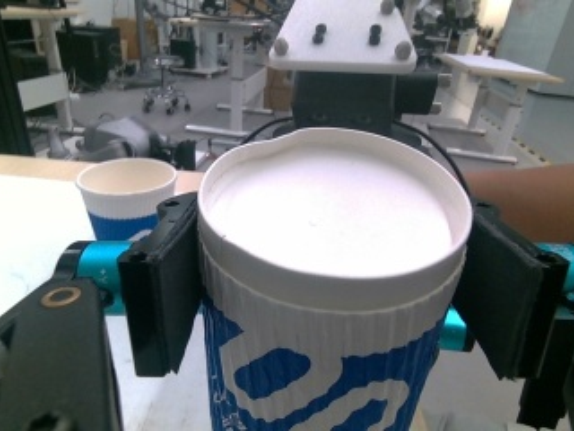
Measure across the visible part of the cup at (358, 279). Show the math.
Physical size ≈ 5.2 cm
Endpoints: (203, 279), (458, 279)
Apparent size = 458 − 203 = 255 px
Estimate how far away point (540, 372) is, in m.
0.074
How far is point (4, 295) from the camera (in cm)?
31.9
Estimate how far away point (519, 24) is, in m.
4.245
